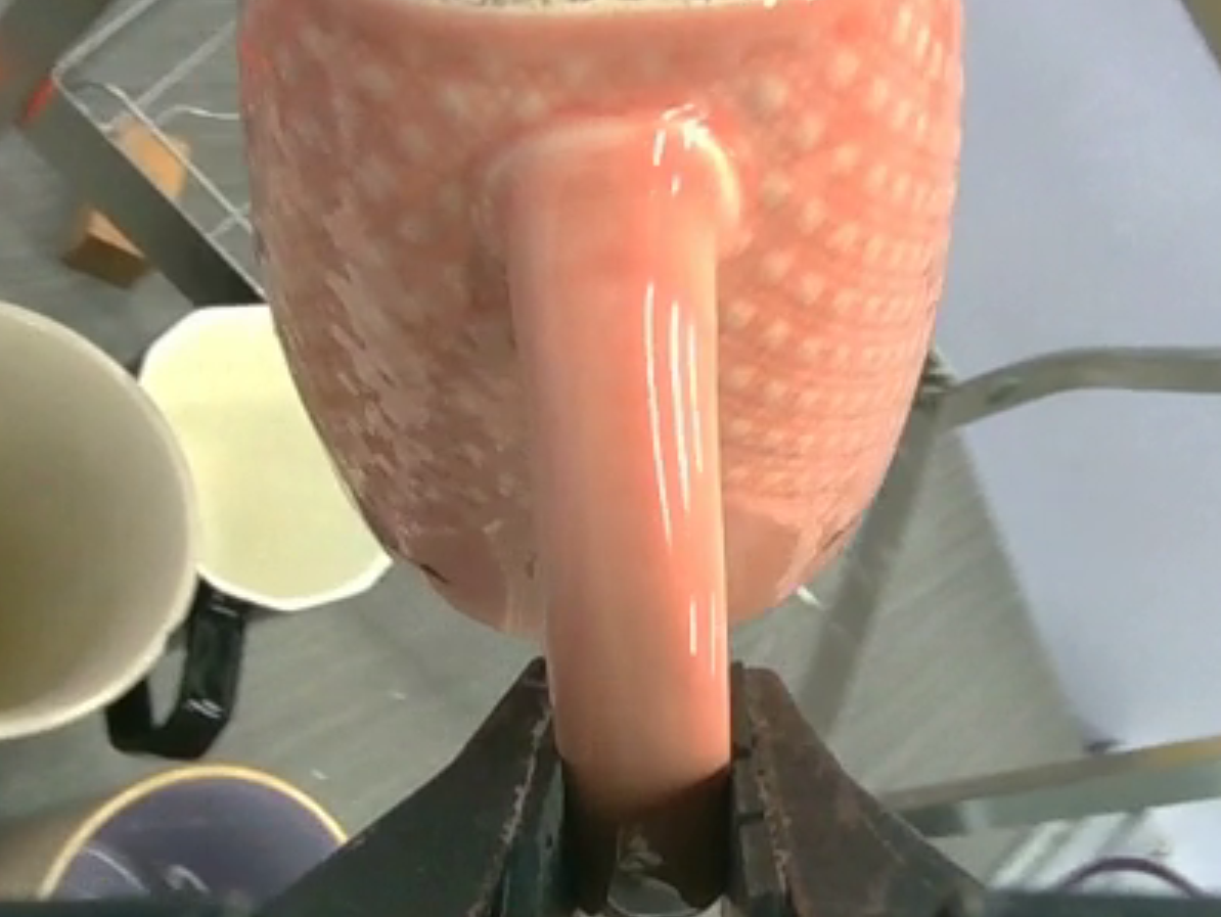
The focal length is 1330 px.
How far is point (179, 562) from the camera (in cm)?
29.4
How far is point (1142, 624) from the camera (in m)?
0.817
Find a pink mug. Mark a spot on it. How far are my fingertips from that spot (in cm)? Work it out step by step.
Where the fingertips would meet: at (642, 676), depth: about 14.9 cm
Pink mug: at (605, 10), depth: about 8.6 cm
Ahead = object depth - fingertip depth = 8.6 - 14.9 = -6.3 cm
Right of the fingertips: about -0.1 cm
Down from the fingertips: about -5.1 cm
Straight-line distance = sqrt(ahead^2 + right^2 + down^2) = sqrt((-6.3)^2 + (-0.1)^2 + (-5.1)^2) = 8.1 cm
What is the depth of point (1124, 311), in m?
0.775
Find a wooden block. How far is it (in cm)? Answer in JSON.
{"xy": [99, 249], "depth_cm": 43.5}
